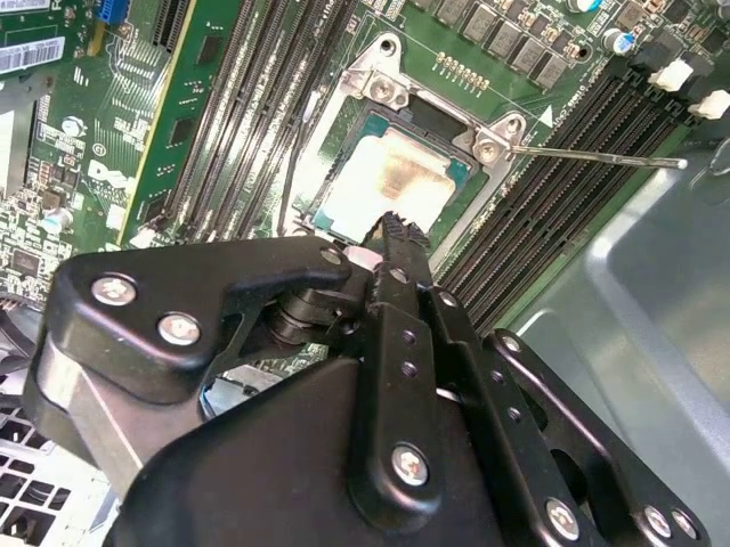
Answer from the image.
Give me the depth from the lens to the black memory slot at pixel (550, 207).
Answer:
approx. 19.1 cm
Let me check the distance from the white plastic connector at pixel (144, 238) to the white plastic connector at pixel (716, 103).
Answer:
approx. 21.3 cm
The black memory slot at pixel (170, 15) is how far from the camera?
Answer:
approx. 14.5 cm
